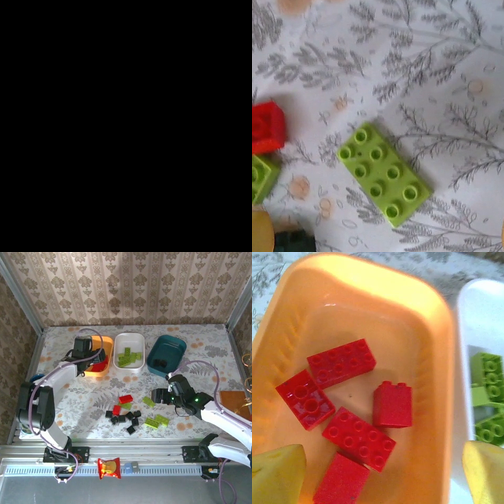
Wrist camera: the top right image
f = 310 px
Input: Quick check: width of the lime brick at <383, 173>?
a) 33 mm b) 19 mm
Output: a
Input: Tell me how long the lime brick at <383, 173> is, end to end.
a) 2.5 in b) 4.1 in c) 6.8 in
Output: a
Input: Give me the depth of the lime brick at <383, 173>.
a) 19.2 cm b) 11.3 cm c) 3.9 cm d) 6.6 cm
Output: a
